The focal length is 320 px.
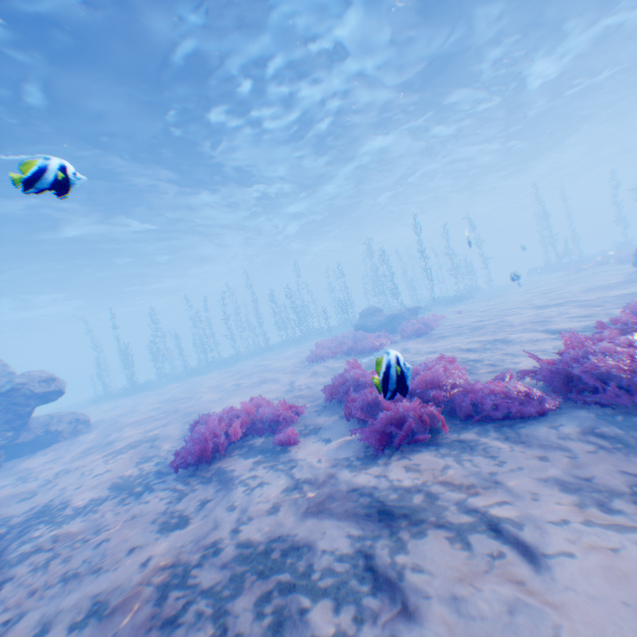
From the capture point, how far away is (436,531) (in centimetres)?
272

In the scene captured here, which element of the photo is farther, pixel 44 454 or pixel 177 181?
pixel 177 181

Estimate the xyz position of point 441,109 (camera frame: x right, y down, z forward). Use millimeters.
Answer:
(7930, -13452, 20547)

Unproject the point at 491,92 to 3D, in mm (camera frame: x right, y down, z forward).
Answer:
(10886, -14274, 20078)

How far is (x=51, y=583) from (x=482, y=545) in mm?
4550

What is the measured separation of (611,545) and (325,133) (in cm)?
2172

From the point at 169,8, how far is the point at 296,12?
427 cm

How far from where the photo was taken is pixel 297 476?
14.4 ft

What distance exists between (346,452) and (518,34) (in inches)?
845

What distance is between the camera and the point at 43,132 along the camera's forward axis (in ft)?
44.4

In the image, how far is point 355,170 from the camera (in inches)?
1029

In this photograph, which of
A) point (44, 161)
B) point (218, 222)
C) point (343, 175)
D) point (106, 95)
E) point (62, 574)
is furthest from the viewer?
point (218, 222)

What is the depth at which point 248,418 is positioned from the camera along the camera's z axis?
6.86m

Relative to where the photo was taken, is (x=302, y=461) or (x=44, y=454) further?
(x=44, y=454)

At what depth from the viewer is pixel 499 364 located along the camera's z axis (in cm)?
682

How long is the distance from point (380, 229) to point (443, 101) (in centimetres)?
3137

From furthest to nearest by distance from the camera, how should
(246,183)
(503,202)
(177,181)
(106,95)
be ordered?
(503,202), (246,183), (177,181), (106,95)

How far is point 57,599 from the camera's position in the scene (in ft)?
10.7

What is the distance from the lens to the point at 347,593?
2.37 metres

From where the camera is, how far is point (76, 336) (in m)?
74.6

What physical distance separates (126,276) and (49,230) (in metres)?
16.3

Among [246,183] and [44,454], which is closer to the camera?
[44,454]

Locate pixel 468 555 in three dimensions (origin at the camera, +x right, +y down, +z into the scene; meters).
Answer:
(1.13, 1.79, 2.40)
